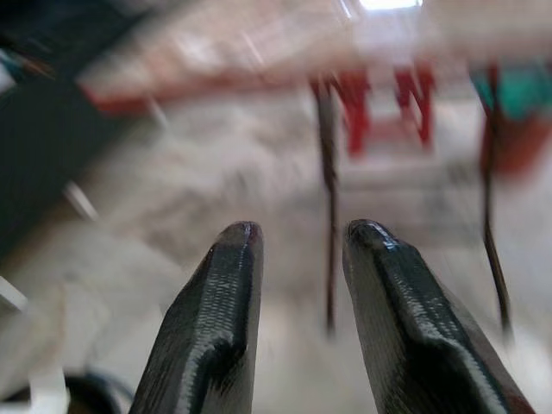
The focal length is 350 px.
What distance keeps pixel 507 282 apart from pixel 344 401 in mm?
531

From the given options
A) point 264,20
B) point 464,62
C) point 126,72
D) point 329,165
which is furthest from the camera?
point 329,165

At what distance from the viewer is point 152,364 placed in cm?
5.6

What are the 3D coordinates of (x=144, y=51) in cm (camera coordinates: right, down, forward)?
(-16.8, -19.3, 43.5)

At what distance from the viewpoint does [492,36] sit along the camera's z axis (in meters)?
0.312

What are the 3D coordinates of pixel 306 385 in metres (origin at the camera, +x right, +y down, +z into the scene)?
(0.064, 0.422, 0.815)

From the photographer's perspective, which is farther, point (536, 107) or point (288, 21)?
point (536, 107)

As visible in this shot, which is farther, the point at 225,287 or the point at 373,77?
the point at 373,77

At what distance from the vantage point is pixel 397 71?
31.6 cm

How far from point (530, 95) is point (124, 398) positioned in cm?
120.3

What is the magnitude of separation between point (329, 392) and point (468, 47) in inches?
29.79

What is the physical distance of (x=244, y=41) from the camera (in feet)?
1.299

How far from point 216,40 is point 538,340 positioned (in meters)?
0.940

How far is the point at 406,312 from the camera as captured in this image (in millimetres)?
61

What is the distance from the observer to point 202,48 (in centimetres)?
40.3

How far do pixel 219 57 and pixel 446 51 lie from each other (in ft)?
0.720

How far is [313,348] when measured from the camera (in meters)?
0.867

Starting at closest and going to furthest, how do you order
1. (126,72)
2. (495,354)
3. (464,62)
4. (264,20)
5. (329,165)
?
(495,354) → (464,62) → (126,72) → (264,20) → (329,165)

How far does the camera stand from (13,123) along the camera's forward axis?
0.910 meters

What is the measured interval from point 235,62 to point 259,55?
2.7cm

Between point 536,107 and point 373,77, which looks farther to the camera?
point 536,107

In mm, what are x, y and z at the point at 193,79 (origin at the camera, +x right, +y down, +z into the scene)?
(-83, -123, 340)

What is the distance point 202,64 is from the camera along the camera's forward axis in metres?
0.358
